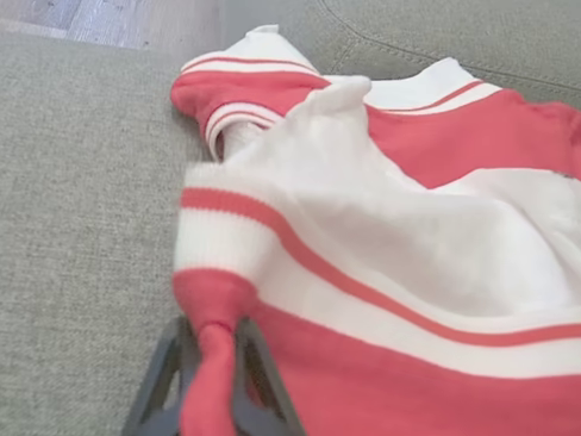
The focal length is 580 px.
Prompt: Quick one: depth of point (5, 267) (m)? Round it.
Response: 0.14 metres

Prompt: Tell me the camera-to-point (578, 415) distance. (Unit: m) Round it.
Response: 0.13 metres

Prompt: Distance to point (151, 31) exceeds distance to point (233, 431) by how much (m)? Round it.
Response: 1.06 metres

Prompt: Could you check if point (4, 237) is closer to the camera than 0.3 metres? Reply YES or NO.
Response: YES

